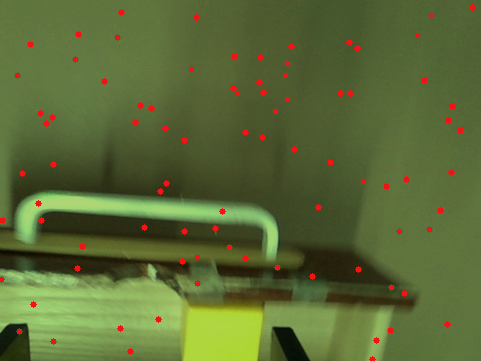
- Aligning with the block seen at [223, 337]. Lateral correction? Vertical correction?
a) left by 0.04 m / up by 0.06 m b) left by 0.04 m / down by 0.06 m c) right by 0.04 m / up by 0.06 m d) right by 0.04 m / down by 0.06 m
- d) right by 0.04 m / down by 0.06 m
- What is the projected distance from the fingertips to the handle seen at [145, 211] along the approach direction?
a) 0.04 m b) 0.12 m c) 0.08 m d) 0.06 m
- b) 0.12 m
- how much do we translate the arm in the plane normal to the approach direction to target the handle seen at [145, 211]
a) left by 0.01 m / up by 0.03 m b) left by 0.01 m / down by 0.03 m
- a) left by 0.01 m / up by 0.03 m
